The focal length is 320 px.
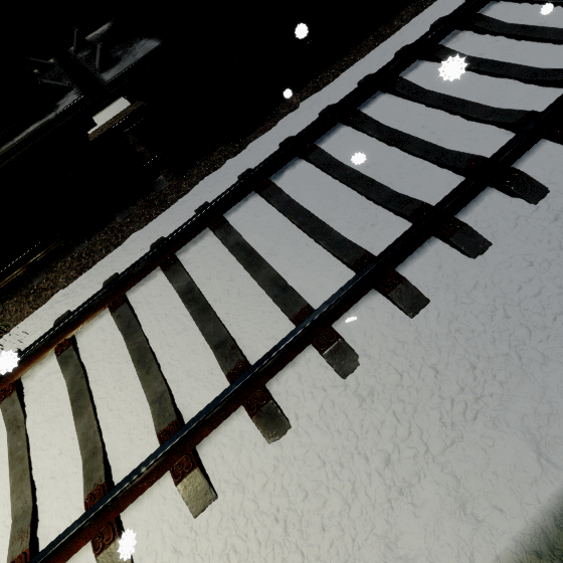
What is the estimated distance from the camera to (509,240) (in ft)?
9.06

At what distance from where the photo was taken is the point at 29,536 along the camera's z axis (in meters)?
2.80

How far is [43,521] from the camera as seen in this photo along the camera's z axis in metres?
2.90

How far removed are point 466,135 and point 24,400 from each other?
5.78 metres

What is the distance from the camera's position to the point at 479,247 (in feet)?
9.12

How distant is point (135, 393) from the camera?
3.25 meters

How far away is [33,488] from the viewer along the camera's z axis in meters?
3.10

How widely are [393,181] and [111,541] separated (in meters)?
4.12

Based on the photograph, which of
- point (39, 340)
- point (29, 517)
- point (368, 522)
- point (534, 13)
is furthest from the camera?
point (534, 13)

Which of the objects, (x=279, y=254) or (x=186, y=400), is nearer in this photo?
(x=186, y=400)

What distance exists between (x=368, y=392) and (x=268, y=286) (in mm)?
1393

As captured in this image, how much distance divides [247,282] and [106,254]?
2.64 meters

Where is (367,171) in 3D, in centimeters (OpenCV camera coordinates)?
(101, -130, 374)

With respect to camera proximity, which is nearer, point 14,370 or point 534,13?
point 14,370

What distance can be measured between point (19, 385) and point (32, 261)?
2146 mm

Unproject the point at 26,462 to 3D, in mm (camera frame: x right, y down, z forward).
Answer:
(-2497, 1773, 3233)

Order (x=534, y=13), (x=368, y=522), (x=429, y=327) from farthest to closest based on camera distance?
(x=534, y=13)
(x=429, y=327)
(x=368, y=522)

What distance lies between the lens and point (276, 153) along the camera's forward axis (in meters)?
4.01

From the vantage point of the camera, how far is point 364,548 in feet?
7.21

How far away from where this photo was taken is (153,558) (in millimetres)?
2455

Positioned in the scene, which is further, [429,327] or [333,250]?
[333,250]

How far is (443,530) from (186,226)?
3.61 metres

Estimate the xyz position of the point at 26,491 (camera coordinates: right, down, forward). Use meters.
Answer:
(-2.37, 1.94, 3.08)
